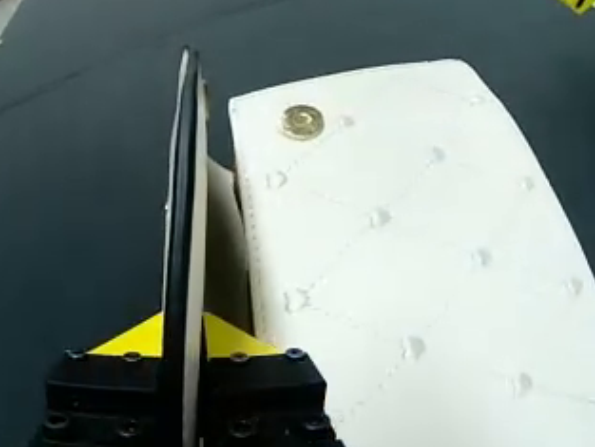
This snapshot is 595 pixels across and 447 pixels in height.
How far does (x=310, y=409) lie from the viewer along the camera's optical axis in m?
0.083

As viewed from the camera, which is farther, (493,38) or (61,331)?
(493,38)

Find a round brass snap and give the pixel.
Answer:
(301,120)

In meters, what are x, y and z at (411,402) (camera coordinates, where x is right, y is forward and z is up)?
(0.054, 0.161, -0.078)

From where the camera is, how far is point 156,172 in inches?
10.16

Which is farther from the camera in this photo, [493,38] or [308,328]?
[493,38]

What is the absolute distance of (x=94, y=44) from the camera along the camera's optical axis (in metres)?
0.377

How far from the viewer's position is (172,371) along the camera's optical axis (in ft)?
0.269

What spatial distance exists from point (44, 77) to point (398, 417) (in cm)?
45.3

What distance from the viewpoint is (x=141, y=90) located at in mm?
312

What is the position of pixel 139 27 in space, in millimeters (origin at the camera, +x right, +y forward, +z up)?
(-164, 376, 214)

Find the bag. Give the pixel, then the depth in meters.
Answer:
[413, 272], 0.189 meters

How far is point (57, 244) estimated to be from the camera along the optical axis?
23.6 centimetres

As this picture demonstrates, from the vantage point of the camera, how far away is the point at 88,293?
0.215 m

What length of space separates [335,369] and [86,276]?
158 mm

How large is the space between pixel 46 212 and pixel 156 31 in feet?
0.743

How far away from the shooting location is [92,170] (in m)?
0.269

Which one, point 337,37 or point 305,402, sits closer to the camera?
point 305,402

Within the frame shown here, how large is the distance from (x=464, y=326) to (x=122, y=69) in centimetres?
35.0
